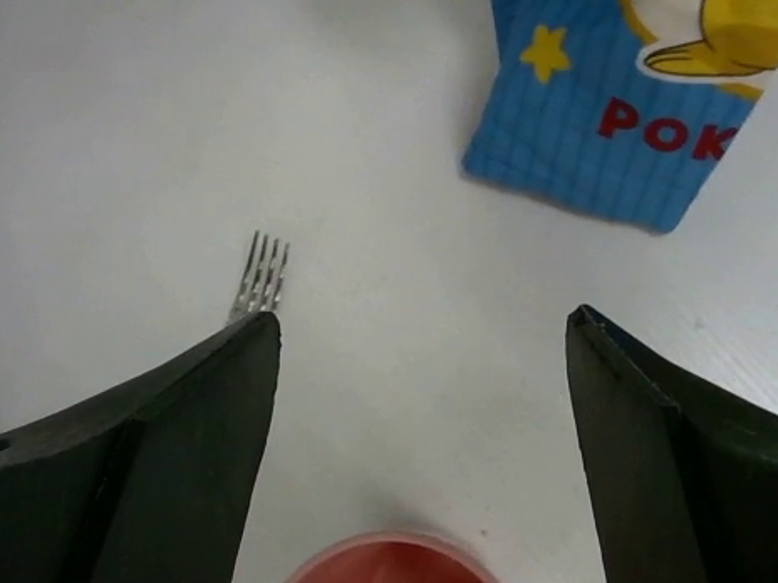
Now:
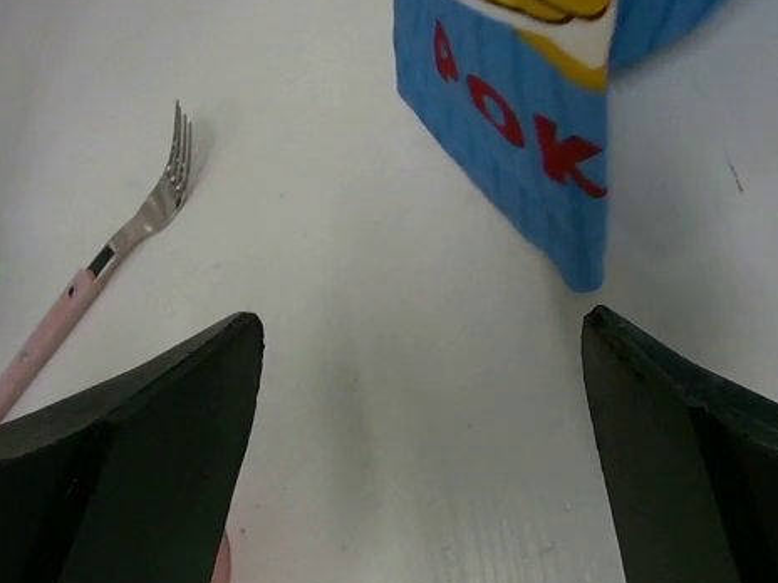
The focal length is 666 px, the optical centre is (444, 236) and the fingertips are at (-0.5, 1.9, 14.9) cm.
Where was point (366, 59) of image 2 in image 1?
[412, 167]
